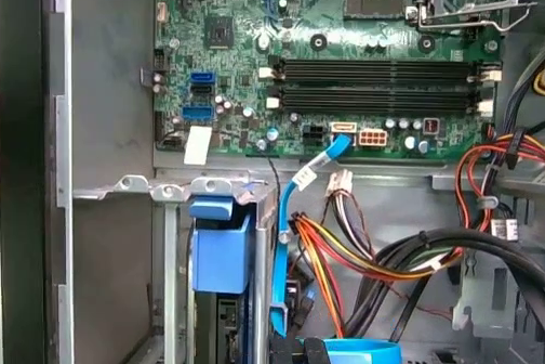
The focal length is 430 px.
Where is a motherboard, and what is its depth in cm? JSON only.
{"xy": [294, 42], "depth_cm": 30.6}
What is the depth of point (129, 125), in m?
0.284
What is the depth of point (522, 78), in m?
0.288
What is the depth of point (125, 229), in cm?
28.5
